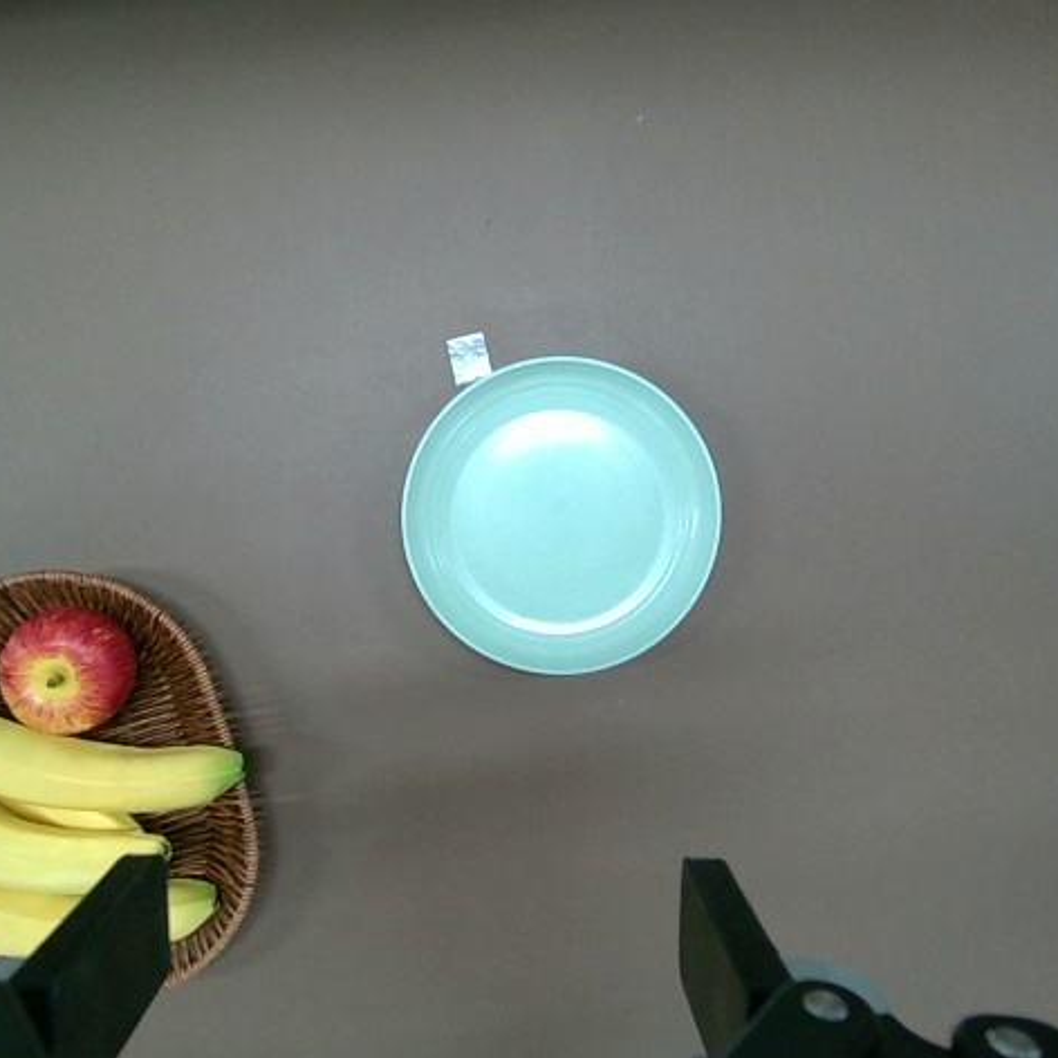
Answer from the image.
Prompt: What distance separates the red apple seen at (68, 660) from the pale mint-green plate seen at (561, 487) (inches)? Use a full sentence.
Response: The Euclidean distance from the red apple seen at (68, 660) to the pale mint-green plate seen at (561, 487) measures 12.2 inches.

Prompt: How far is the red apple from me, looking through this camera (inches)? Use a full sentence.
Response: The camera sees the red apple at a depth of 19.5 inches.

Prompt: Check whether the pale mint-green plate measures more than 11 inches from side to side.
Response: No

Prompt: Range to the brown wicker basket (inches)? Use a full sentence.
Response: The z-distance from the camera to the brown wicker basket is 21.8 inches.

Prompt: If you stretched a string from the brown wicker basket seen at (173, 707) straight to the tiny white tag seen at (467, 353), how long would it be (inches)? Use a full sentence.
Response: From the brown wicker basket seen at (173, 707) to the tiny white tag seen at (467, 353) it is 11.6 inches.

